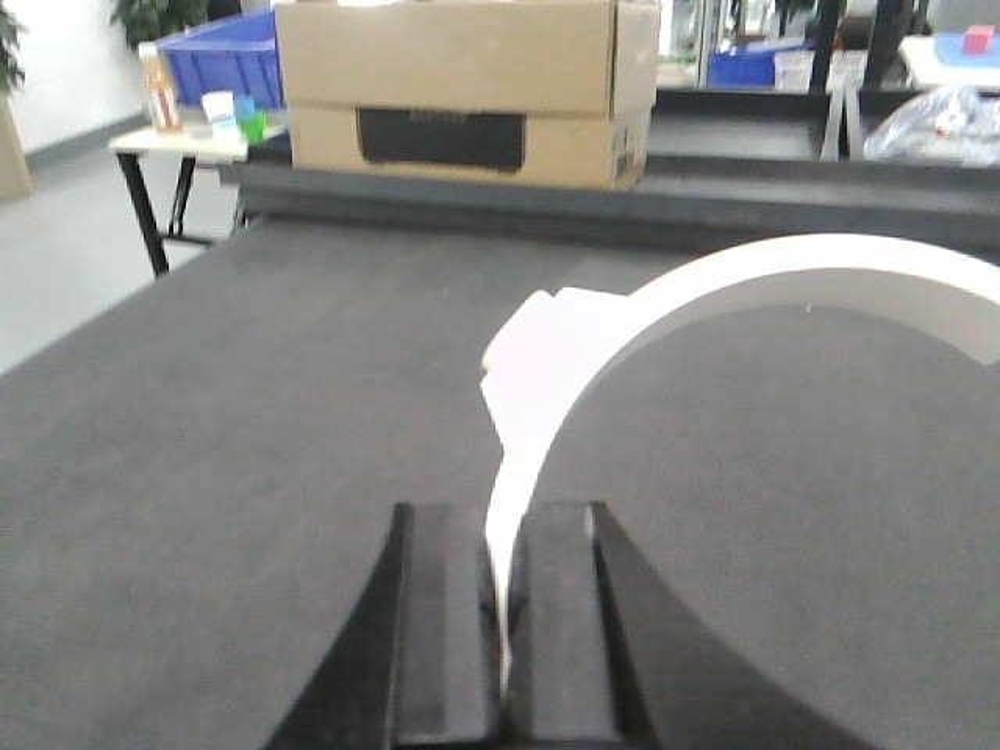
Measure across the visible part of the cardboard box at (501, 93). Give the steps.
Actual size ≈ 51.2 cm
Endpoints: (285, 93), (653, 93)
Size in pixels = 653 - 285 = 368 px
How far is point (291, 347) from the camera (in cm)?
81.7
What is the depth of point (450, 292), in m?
0.909
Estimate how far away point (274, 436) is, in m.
0.679
